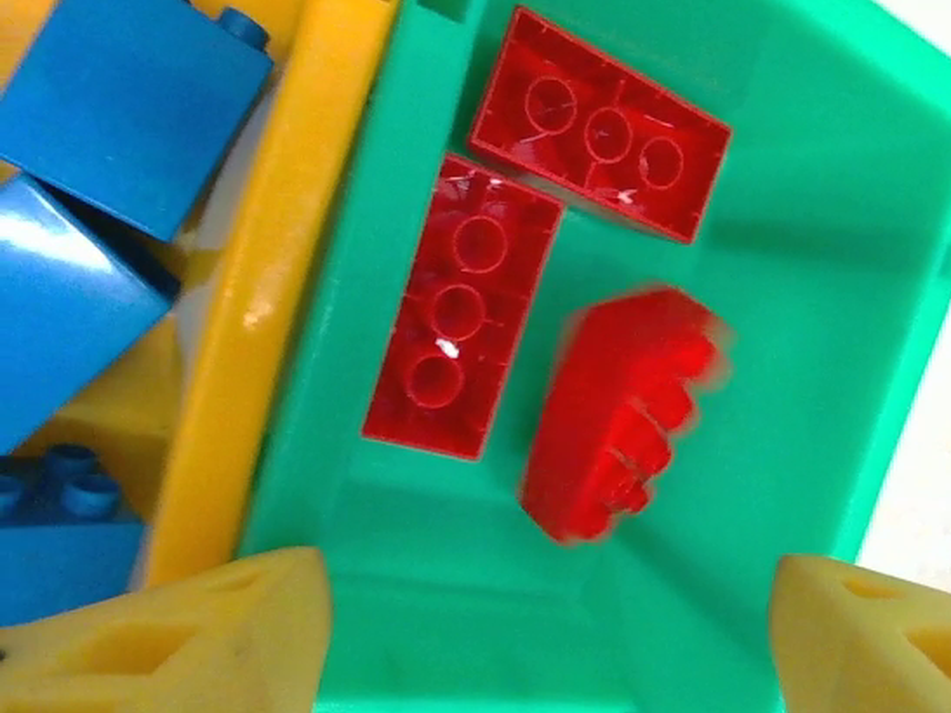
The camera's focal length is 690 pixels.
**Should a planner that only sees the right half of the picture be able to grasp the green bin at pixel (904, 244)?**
yes

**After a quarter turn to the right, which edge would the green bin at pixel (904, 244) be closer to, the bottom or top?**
bottom

